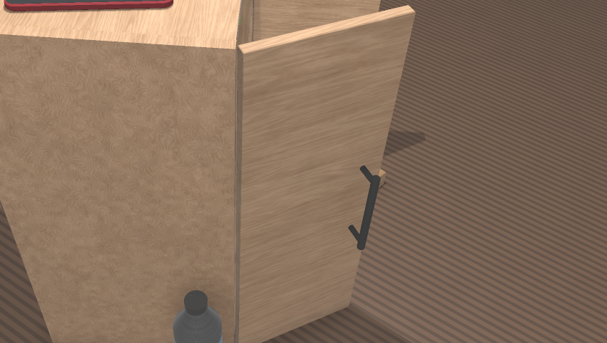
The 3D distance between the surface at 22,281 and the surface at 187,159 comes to 518 mm.
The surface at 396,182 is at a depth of 1315 mm.
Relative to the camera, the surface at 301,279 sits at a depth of 975 mm.
